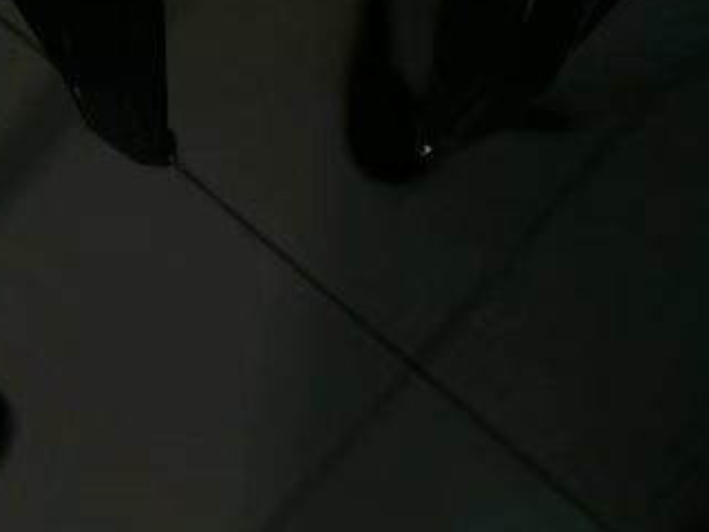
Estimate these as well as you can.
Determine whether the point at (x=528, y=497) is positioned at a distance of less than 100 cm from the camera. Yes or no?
yes

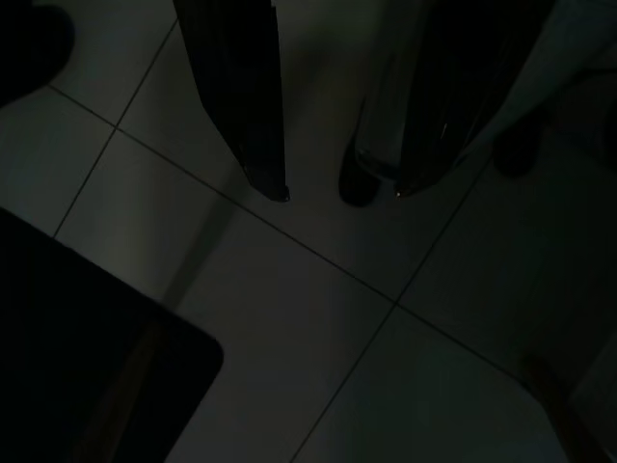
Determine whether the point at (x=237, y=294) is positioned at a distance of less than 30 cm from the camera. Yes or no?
no

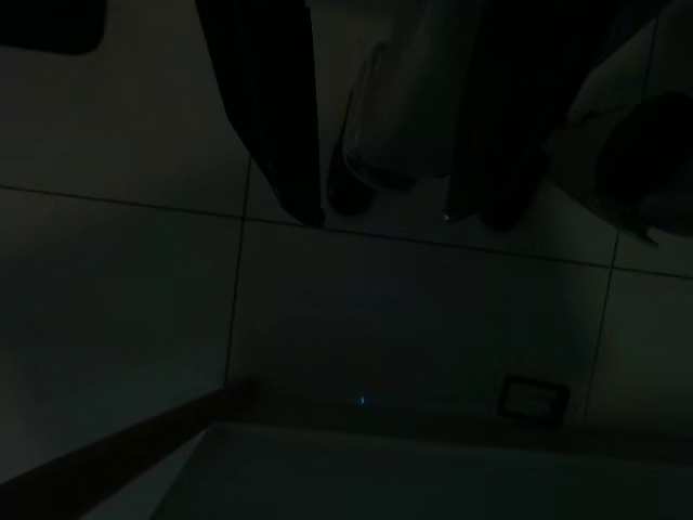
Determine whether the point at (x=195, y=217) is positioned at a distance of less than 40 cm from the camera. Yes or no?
no

